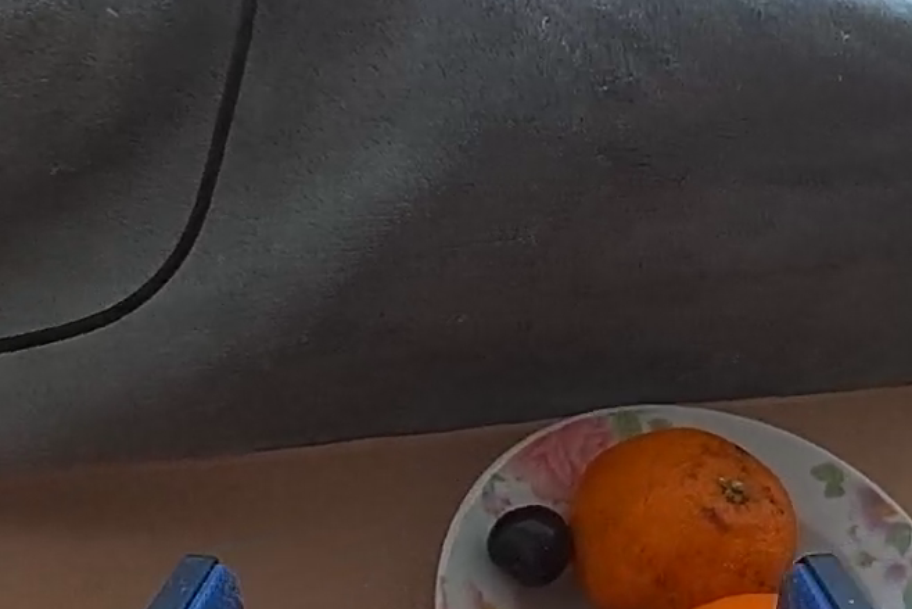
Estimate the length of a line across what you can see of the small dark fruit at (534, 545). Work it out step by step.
Real size ≈ 2.6 cm
Endpoints: (497, 519), (566, 568)
Size in pixels = √((566 − 497)² + (568 − 519)²) = 85 px
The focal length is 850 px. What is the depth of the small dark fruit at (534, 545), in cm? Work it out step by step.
Depth = focal length × real size / size in pixels = 850 × 2.6 / 85 = 26.0 cm
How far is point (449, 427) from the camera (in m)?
0.305
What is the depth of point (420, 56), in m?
0.217
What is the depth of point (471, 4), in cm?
21.2
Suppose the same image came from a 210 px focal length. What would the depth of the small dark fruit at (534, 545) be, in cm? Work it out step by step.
Depth = focal length × real size / size in pixels = 210 × 2.6 / 85 = 6.4 cm
